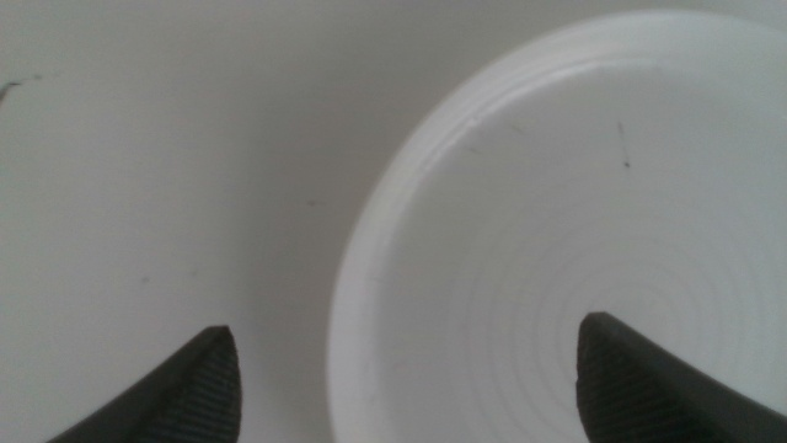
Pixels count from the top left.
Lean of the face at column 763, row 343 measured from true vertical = 89 degrees
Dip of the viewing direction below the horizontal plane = 84 degrees
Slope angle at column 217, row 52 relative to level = 0 degrees
